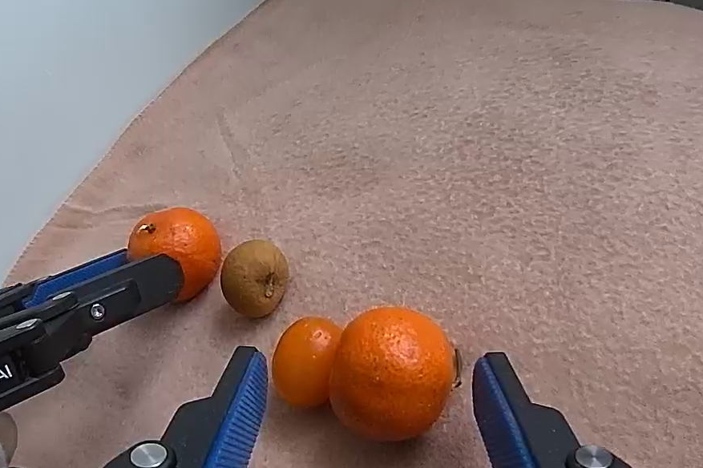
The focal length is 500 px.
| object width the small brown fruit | 2.5 centimetres |
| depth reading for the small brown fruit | 16.9 centimetres |
